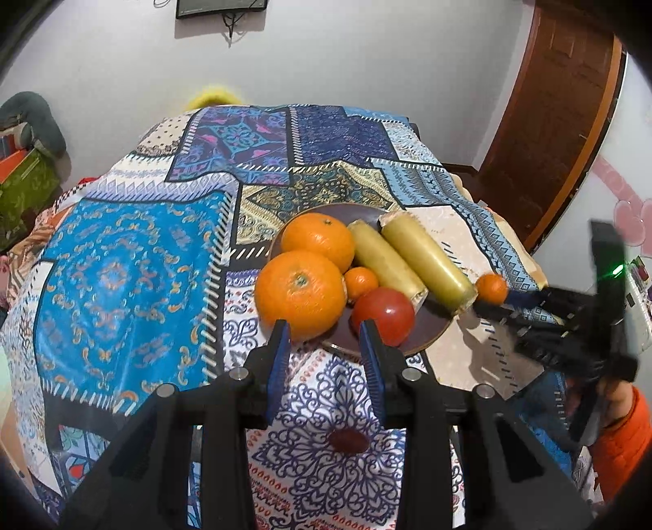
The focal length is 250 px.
the spot at pixel column 393, row 56 camera distance (inches) = 39.3
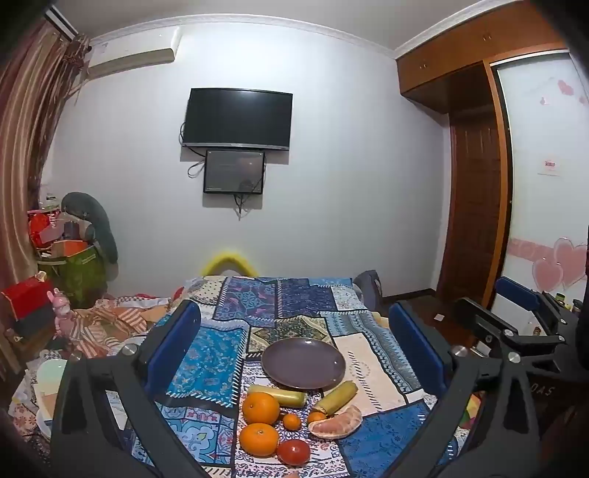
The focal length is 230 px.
the spot at pixel column 441, row 231 camera distance (inches) = 80.2
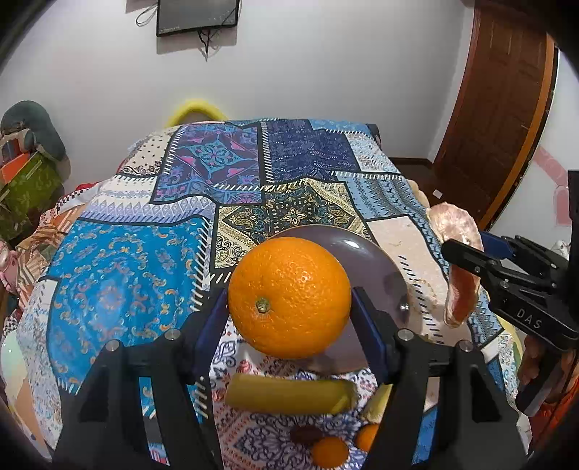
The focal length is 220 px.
the spot at pixel column 214, row 170 camera distance (inches) = 15.0
